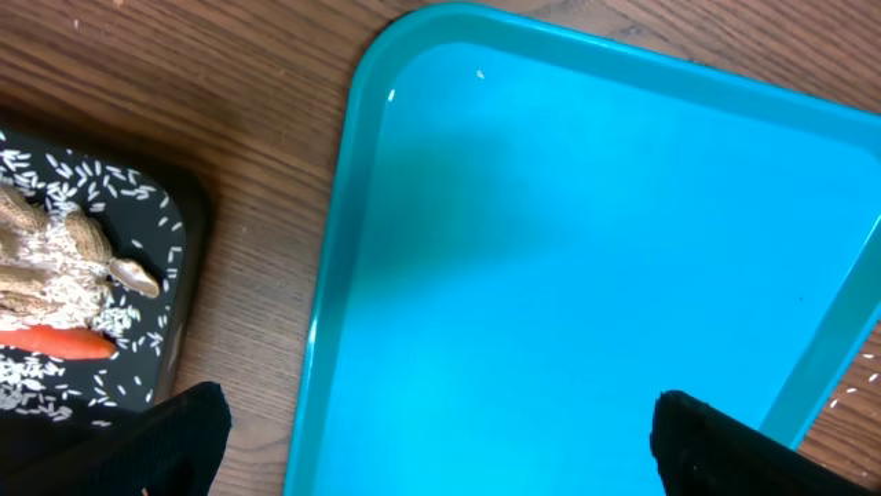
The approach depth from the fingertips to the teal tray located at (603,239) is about 0.146 m.
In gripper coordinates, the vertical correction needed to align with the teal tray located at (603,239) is 0.028 m down.
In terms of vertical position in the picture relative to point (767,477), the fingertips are further up.
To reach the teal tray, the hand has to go right.
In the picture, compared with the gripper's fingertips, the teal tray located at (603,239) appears higher.
